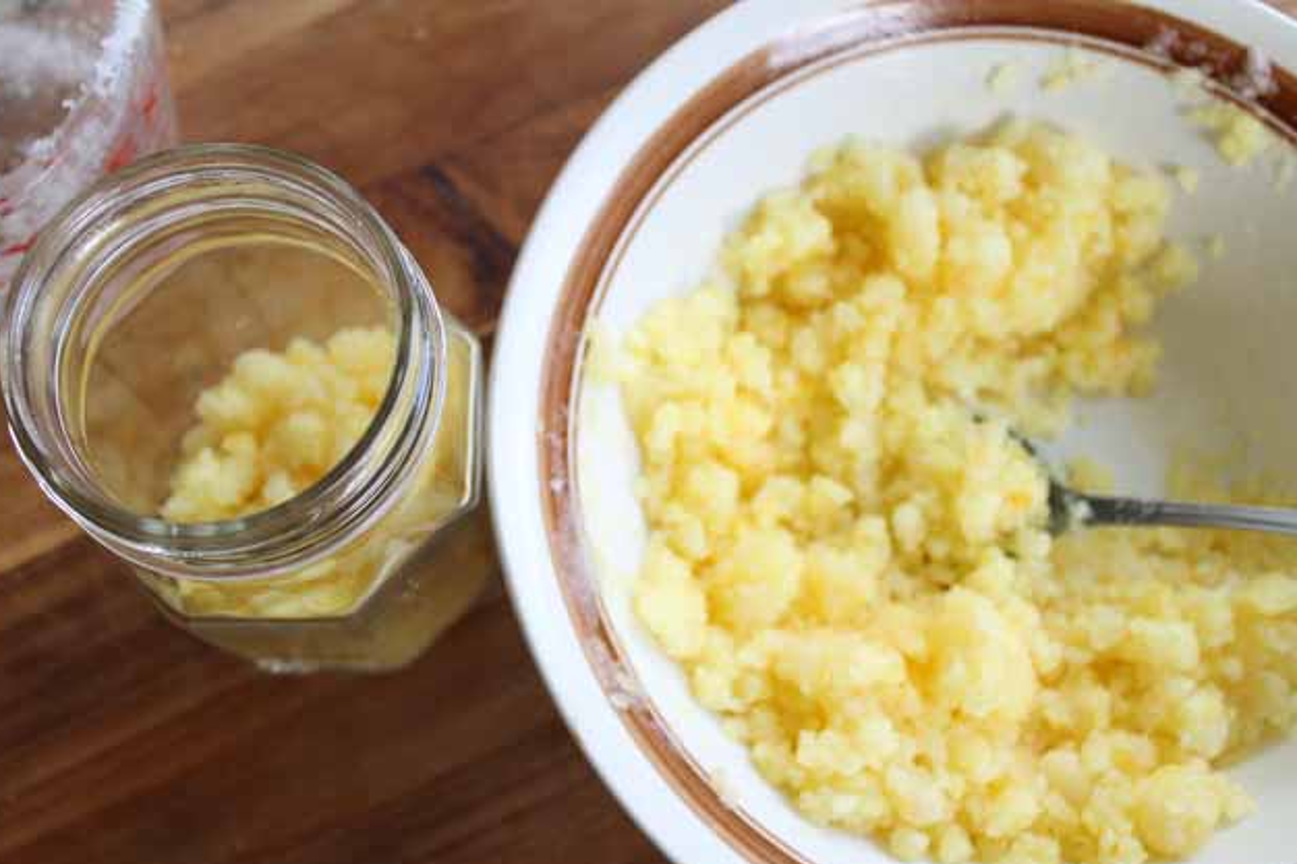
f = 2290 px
Q: the jar mouth how wide
A: The physical width of the jar mouth comes out to 62 mm.
Q: How much distance separates the camera from the jar mouth?
A: Looking through the camera, the jar mouth is about 334 mm away.
Q: Distance, the glass jar @ [251, 394] to the jar mouth @ [61, 330]?
A: The 3D distance between the glass jar @ [251, 394] and the jar mouth @ [61, 330] comes to 37 mm.
Q: How wide is the glass jar @ [251, 394], so I know how far to open the claw?
A: The true width of the glass jar @ [251, 394] is 64 mm.
